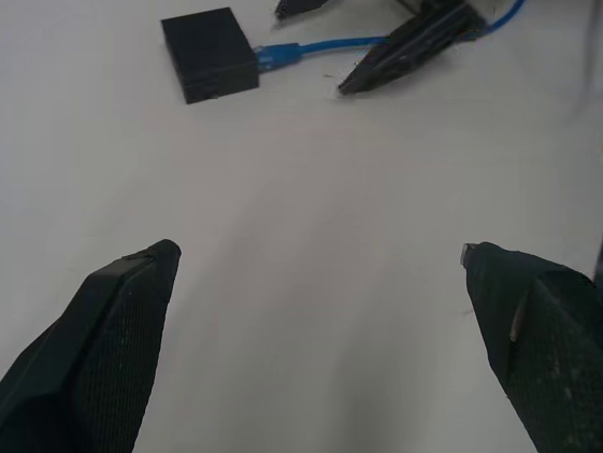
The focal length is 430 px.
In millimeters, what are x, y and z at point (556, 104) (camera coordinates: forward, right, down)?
(250, 149, -71)

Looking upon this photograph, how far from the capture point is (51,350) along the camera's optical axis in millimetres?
60

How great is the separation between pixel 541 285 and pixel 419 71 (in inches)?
8.23

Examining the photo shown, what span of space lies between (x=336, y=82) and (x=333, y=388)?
0.168 meters

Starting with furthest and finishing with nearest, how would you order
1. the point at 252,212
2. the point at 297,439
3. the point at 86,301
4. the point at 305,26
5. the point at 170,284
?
1. the point at 305,26
2. the point at 252,212
3. the point at 297,439
4. the point at 170,284
5. the point at 86,301

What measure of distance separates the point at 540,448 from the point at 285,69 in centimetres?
22.5

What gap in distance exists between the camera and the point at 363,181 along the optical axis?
0.691ft

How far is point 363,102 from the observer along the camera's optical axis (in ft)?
0.779

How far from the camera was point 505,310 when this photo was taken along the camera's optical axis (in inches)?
3.26

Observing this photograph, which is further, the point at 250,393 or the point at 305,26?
the point at 305,26

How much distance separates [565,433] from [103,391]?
0.071 meters

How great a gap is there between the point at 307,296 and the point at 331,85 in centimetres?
13.0

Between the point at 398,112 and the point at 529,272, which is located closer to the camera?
the point at 529,272

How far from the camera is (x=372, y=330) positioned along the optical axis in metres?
0.170

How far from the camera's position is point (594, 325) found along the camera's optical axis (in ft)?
0.208

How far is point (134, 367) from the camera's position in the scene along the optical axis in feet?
0.245

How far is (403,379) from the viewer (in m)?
0.161

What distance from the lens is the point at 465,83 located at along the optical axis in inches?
9.84

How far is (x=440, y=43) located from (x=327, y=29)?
76mm

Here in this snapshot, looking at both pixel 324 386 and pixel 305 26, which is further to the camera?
pixel 305 26

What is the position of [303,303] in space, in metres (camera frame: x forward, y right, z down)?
(0.174, 0.001, 0.032)

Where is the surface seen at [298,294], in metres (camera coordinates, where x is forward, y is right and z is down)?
(0.176, -0.001, 0.028)

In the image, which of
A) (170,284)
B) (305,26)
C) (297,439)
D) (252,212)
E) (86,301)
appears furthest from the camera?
(305,26)
